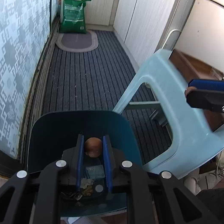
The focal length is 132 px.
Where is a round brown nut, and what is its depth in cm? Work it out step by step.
Pixel: (92, 148)
Opposite edges: (93, 137), (93, 158)
Apparent size = 158 - 137 = 21 px
Physical size ≈ 2.0 cm
Distance = focal length * physical size / apparent size = 132 * 2.0 / 21 = 12.6 cm
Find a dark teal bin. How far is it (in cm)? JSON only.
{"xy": [62, 130], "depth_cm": 33.6}
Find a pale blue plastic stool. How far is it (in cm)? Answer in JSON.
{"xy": [165, 92], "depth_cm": 22.4}
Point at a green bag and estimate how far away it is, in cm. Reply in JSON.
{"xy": [74, 15], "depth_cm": 103.7}
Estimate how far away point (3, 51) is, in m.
0.244
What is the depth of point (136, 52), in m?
0.836
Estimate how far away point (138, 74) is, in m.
0.313
